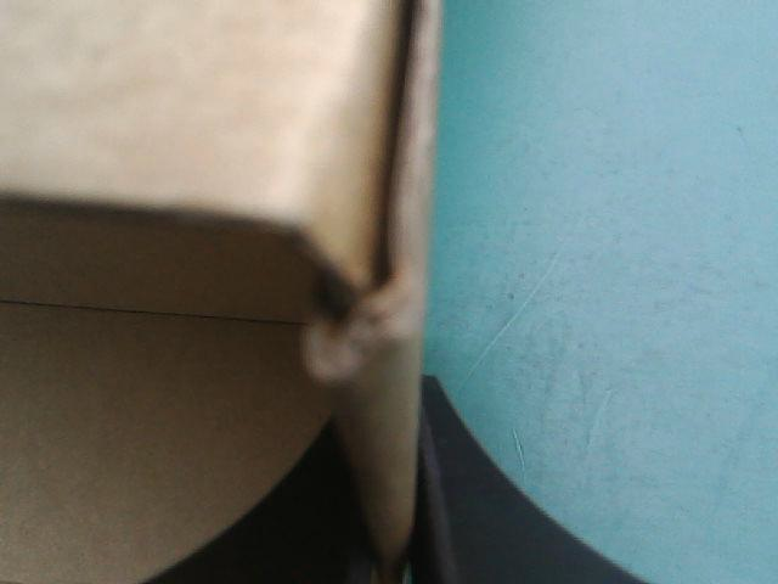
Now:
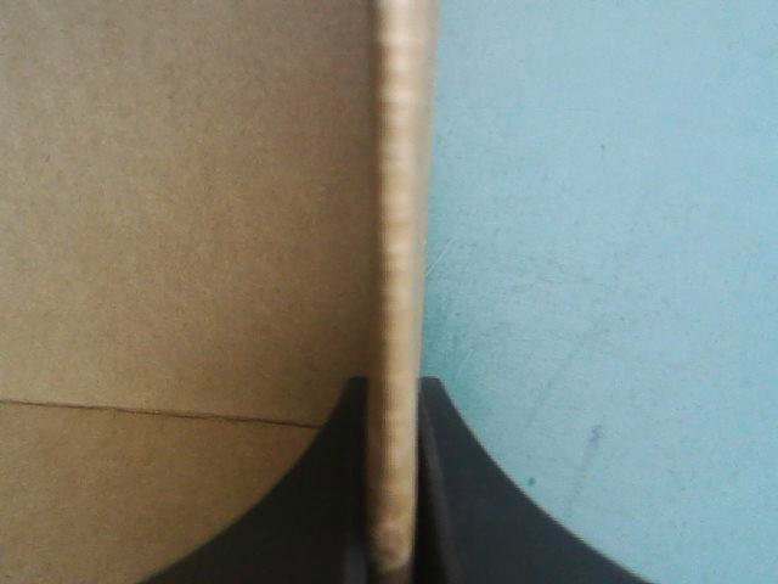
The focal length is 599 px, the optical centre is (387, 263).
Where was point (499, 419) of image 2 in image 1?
[670, 494]
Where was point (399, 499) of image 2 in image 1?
moved
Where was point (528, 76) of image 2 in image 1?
[625, 71]
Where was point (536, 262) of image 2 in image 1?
[682, 269]
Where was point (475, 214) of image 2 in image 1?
[586, 221]
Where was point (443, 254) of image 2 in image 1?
[549, 272]
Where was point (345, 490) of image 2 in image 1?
on the gripper
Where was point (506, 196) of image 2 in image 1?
[623, 196]
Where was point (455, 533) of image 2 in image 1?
on the gripper
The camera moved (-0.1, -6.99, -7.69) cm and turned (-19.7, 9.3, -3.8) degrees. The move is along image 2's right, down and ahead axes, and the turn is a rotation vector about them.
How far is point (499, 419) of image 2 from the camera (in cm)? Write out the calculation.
In image 1: (670, 494)
Lens distortion: small
With the camera's turn undone = (670, 494) rotated by (19.7, -9.3, 3.8) degrees = (536, 284)
Disparity in y = 284 - 419 = -135 px
Pixels from centre = 284 - 263 = 21 px
Depth = (focal length * move down - pixels from centre * move ahead) / disparity = (599 * (-6.99) - 21 * (-7.69)) / (-135) = (-4187.01 - (-161.49)) / (-135) = -4025.52 / (-135) = 29.8 cm
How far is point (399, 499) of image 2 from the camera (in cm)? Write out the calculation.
In image 1: it moved, so can't triangulate
Depth: about 8.6 cm
